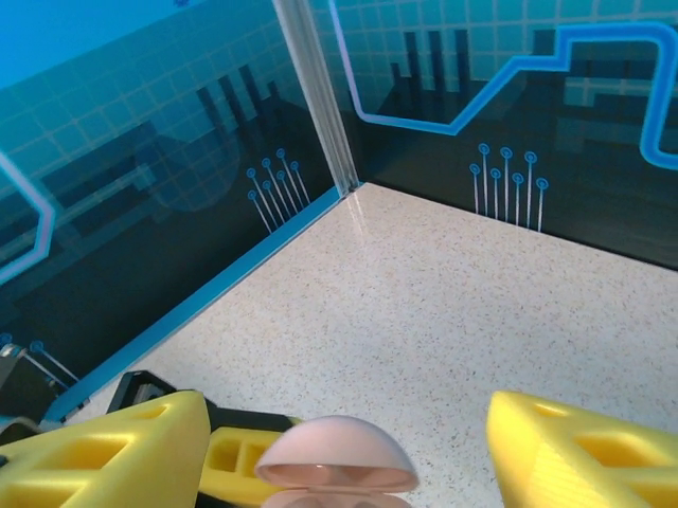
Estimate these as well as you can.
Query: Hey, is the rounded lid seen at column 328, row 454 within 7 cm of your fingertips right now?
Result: Yep.
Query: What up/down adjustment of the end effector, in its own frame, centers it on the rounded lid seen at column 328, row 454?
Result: Down by 2.6 cm.
